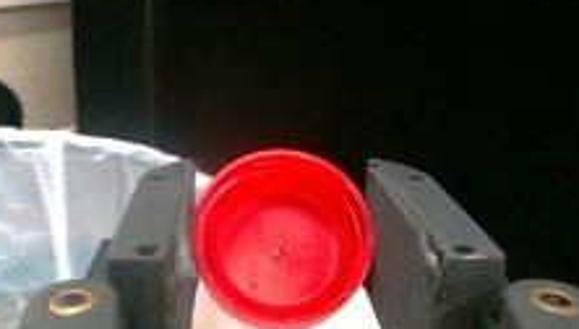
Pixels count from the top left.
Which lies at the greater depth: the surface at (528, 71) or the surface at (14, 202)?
the surface at (528, 71)

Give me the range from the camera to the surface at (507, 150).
1.25 meters

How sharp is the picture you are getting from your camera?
It is slightly soft and grainy, though the main shapes are clear.

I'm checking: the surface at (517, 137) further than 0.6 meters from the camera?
yes

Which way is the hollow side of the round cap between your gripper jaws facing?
Towards the camera

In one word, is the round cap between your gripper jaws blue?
Red

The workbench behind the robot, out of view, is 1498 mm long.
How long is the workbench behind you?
1498 mm

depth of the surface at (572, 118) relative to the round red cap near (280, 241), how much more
1.07 meters

